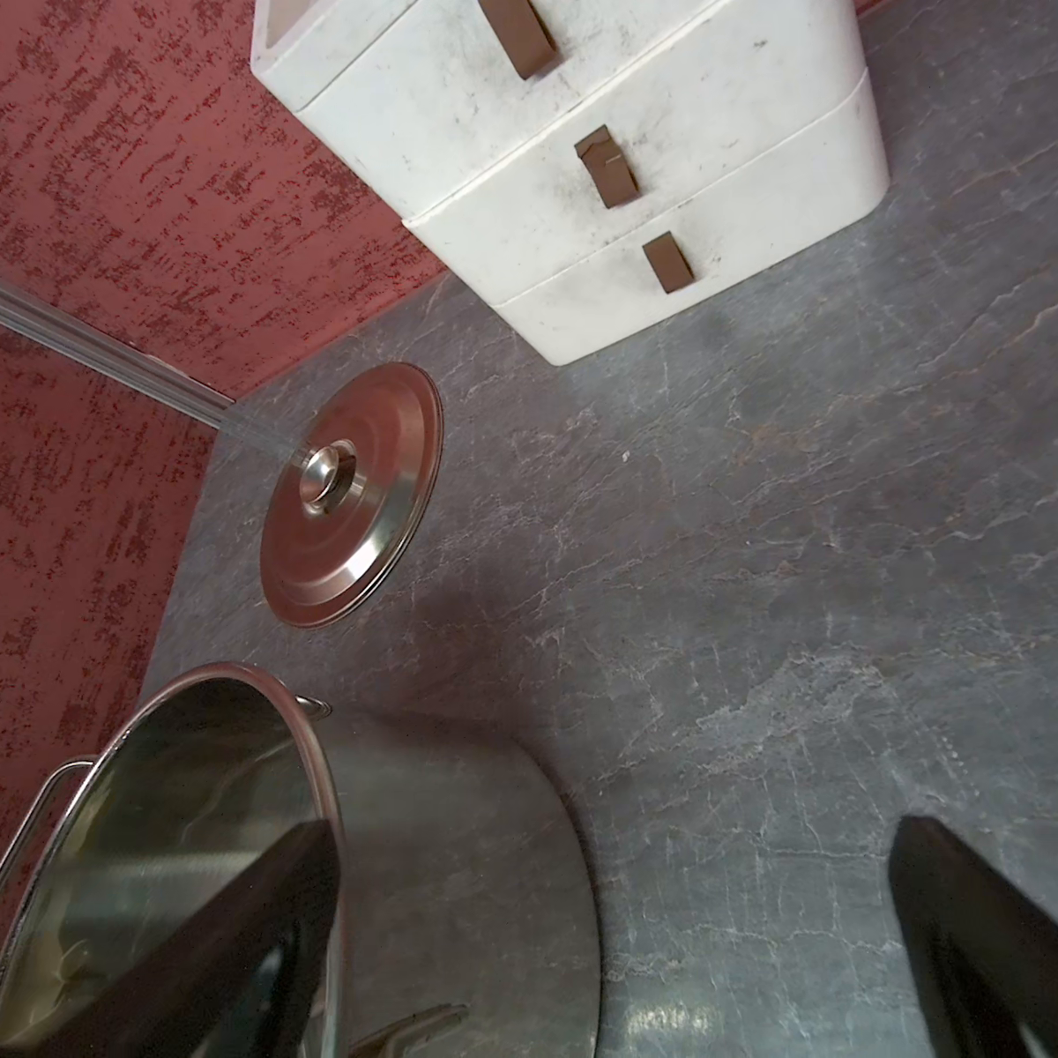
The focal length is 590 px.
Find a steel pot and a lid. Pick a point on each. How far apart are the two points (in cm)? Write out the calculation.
Steel pot: at (465, 927), depth ≈ 23.5 cm
Lid: at (353, 487), depth ≈ 56.5 cm
Offset in the image plane ≈ 25.6 cm
Depth offset = 56.5 - 23.5 = 33.0 cm
Total distance = √(offset in the image plane² + depth offset²) = √(25.6² + 33.0²) = 41.8 cm
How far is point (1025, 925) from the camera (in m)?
0.069
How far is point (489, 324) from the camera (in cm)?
56.0
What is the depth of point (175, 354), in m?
0.799
